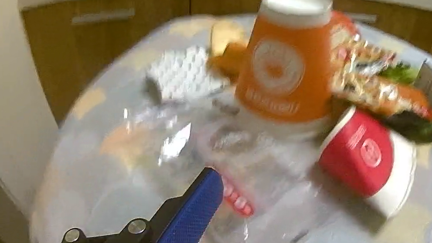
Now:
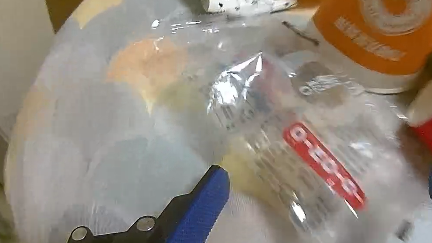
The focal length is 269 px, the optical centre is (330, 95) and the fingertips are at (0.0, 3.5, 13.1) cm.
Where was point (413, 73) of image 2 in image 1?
[321, 118]
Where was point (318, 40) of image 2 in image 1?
[238, 109]
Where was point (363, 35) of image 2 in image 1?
[265, 98]
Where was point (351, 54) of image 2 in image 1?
[264, 114]
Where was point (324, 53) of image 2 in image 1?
[241, 117]
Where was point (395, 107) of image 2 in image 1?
[310, 147]
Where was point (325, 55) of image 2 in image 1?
[242, 119]
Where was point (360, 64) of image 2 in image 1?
[271, 120]
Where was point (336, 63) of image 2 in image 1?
[251, 123]
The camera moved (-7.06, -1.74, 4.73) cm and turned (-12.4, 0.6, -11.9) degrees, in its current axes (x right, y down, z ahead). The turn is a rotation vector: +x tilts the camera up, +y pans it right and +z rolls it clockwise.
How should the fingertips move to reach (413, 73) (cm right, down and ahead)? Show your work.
In image 1: (321, 118)
Lens distortion: small
Without the rotation = (321, 118) rotated by (12.4, -0.6, 11.9) degrees = (320, 57)
Shift in x = 320 - 413 = -93 px
Pixels from centre = 320 - 330 = -10 px
Depth = (focal length * move right - pixels from centre * move ahead) / shift = (269 * (-7.06) - (-10) * 4.73) / (-93) = (-1899.14 - (-47.3)) / (-93) = -1851.84 / (-93) = 19.9 cm
Right of the camera ~ 6.4 cm
Down from the camera ~ -1.7 cm
From the fingertips = (right, down, depth) - fingertips = (6.4, -1.7, 19.9) - (0.0, 3.5, 13.1) = (6.4, -5.2, 6.8) cm
If I closed now, would that point be between the fingertips? no
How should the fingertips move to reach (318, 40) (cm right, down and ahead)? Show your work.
In image 1: (238, 109)
Lens distortion: small
Without the rotation = (238, 109) rotated by (12.4, -0.6, 11.9) degrees = (238, 31)
Shift in x = 238 - 318 = -80 px
Pixels from centre = 238 - 330 = -92 px
Depth = (focal length * move right - pixels from centre * move ahead) / shift = (269 * (-7.06) - (-92) * 4.73) / (-80) = (-1899.14 - (-435.16)) / (-80) = -1463.98 / (-80) = 18.3 cm
Right of the camera = (x - centre x) * depth / focal length = (318 - 330) * 18.3 / 269 = -0.8 cm
Down from the camera = (y - centre y) * depth / focal length = (40 - 95) * 18.3 / 269 = -3.7 cm
From the fingertips = (right, down, depth) - fingertips = (-0.8, -3.7, 18.3) - (0.0, 3.5, 13.1) = (-0.8, -7.2, 5.2) cm
If I closed now, would that point be between the fingertips? no
